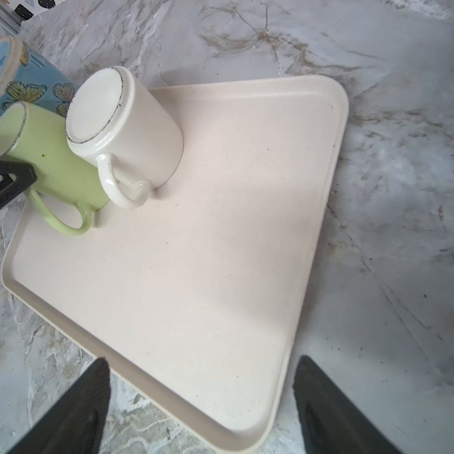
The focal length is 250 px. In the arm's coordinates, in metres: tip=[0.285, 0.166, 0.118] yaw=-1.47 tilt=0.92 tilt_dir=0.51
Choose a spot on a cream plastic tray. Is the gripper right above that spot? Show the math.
Cream plastic tray: at (176, 290)
Spot straight below the gripper: (269, 352)
Offset right in the image ≈ -0.079 m
Offset up in the image ≈ 0.043 m
Image right, in the arm's axes = (cos(yaw), sin(yaw)) = (cos(-1.47), sin(-1.47)) = (0.101, -0.995)
Image up, in the arm's axes = (-sin(yaw), cos(yaw)) = (0.995, 0.101)
Move = offset right × image right + offset up × image up = -0.079 × (0.101, -0.995) + 0.043 × (0.995, 0.101) = (0.035, 0.083) m
Goal = tip + move = (0.285, 0.166) + (0.035, 0.083) = (0.320, 0.249) m
Length of the move = √(0.035² + 0.083²) = 0.090 m
Lined up (within 0.02 m)? 0.090 ≥ 0.02, so no
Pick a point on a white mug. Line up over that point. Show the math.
White mug: at (123, 133)
Spot straight below the gripper: (269, 352)
Offset right in the image ≈ -0.085 m
Offset up in the image ≈ 0.148 m
Image right, in the arm's axes = (cos(yaw), sin(yaw)) = (cos(-1.47), sin(-1.47)) = (0.101, -0.995)
Image up, in the arm's axes = (-sin(yaw), cos(yaw)) = (0.995, 0.101)
Move = offset right × image right + offset up × image up = -0.085 × (0.101, -0.995) + 0.148 × (0.995, 0.101) = (0.139, 0.100) m
Goal = tip + move = (0.285, 0.166) + (0.139, 0.100) = (0.424, 0.266) m
Length of the move = √(0.139² + 0.100²) = 0.171 m
Lined up before the move (within 0.02 m)? 0.171 ≥ 0.02, so no
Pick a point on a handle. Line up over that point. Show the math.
Handle: at (143, 186)
Spot straight below the gripper: (269, 352)
Offset right in the image ≈ -0.103 m
Offset up in the image ≈ 0.132 m
Image right, in the arm's axes = (cos(yaw), sin(yaw)) = (cos(-1.47), sin(-1.47)) = (0.101, -0.995)
Image up, in the arm's axes = (-sin(yaw), cos(yaw)) = (0.995, 0.101)
Move = offset right × image right + offset up × image up = -0.103 × (0.101, -0.995) + 0.132 × (0.995, 0.101) = (0.121, 0.116) m
Goal = tip + move = (0.285, 0.166) + (0.121, 0.116) = (0.406, 0.282) m
Length of the move = √(0.121² + 0.116²) = 0.168 m
Lined up before the move (within 0.02 m)? 0.168 ≥ 0.02, so no
